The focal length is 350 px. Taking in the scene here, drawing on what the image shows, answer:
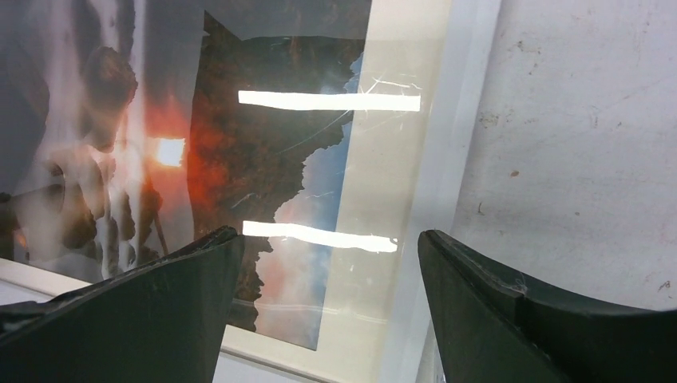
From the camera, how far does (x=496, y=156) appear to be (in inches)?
8.21

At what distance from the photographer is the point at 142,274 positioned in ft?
0.288

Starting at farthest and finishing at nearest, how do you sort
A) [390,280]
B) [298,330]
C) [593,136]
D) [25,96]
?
1. [25,96]
2. [298,330]
3. [390,280]
4. [593,136]

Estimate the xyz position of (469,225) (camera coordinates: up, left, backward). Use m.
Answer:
(-0.022, -0.084, -0.219)

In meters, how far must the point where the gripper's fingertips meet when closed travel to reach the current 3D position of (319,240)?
0.095

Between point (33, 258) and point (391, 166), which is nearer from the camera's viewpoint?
point (391, 166)

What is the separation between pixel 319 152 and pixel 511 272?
0.159 metres

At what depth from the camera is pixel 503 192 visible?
8.31 inches

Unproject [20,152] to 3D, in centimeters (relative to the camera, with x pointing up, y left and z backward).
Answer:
(3.3, 26.6, -28.9)

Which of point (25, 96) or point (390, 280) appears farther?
point (25, 96)

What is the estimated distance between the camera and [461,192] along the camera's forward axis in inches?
8.53

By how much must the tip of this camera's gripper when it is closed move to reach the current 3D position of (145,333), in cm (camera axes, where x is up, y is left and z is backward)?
(-1.3, 3.8, 7.5)

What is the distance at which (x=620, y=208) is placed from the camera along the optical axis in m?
0.198

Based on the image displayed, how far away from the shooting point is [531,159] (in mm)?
205

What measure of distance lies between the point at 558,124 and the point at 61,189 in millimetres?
369

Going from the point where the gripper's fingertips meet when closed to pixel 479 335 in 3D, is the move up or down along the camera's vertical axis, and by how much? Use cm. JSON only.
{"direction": "down", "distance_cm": 1.9}

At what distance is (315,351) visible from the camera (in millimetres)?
258

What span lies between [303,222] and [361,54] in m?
0.117

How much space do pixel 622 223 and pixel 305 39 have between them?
0.724 feet

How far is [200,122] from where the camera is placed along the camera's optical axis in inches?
9.74

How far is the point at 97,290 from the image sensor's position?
7.8 cm

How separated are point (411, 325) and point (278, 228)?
114 millimetres

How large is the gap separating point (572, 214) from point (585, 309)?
17.2cm

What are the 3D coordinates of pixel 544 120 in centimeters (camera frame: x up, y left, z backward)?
(4.1, -12.1, -20.0)

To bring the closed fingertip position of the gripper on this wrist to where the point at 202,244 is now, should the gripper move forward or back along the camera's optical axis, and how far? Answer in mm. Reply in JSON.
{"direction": "back", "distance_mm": 30}

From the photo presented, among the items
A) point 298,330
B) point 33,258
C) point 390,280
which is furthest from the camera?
point 33,258

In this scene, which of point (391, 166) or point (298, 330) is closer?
point (391, 166)
